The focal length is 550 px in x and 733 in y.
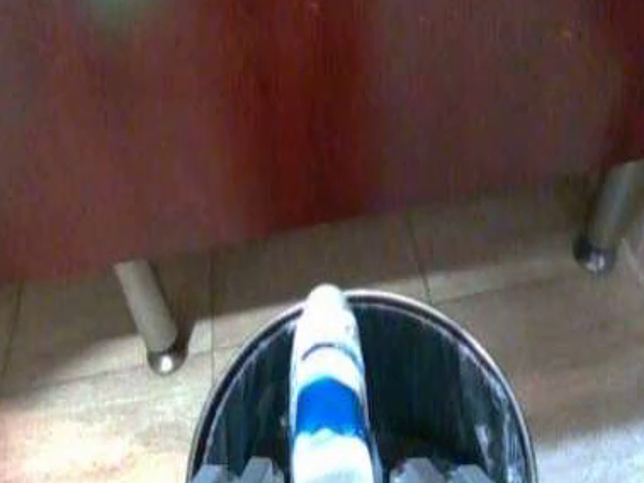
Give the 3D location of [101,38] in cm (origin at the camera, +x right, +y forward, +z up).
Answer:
(-18.0, 44.7, 12.3)

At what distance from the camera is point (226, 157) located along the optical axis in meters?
0.529

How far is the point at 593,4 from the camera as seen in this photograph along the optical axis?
503mm

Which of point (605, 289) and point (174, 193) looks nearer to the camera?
point (174, 193)

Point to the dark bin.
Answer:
[488,420]

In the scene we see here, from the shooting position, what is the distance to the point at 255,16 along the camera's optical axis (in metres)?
0.457

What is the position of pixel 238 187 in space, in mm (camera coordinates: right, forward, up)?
(-84, 550, 39)

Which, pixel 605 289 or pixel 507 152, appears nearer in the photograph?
pixel 507 152

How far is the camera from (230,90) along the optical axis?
490mm

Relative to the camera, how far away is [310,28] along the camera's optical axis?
46.9cm

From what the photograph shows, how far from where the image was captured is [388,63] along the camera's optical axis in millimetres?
501

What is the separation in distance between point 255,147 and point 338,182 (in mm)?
92

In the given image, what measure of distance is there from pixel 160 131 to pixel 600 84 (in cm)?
42.3

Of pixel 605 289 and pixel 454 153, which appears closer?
pixel 454 153

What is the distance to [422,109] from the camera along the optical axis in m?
0.534

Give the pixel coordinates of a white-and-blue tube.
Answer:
[327,402]

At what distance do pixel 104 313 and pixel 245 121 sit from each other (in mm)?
448

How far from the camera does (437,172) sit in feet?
1.907

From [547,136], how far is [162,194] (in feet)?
1.291
